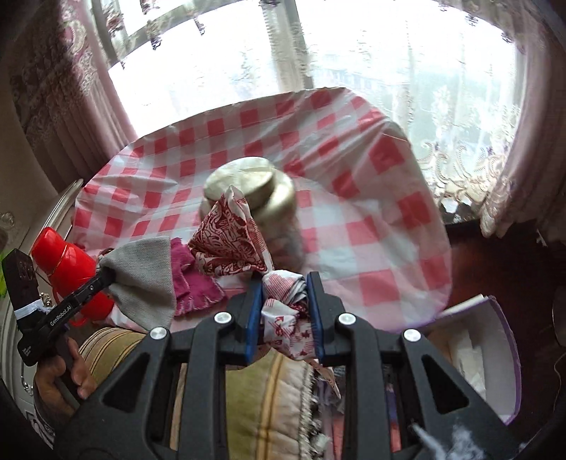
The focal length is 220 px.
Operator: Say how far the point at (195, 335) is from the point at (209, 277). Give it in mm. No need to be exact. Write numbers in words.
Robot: three hundred thirteen millimetres
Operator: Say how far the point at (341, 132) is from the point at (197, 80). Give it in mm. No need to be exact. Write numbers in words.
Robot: five hundred thirty-four millimetres
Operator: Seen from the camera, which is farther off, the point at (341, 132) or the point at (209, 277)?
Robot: the point at (341, 132)
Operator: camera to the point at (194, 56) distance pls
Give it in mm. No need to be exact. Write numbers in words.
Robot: five hundred twenty-one millimetres
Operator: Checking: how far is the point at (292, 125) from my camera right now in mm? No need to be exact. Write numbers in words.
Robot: five hundred seventy-one millimetres
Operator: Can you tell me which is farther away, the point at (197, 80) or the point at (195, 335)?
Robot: the point at (197, 80)
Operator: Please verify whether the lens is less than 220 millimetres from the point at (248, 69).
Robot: no
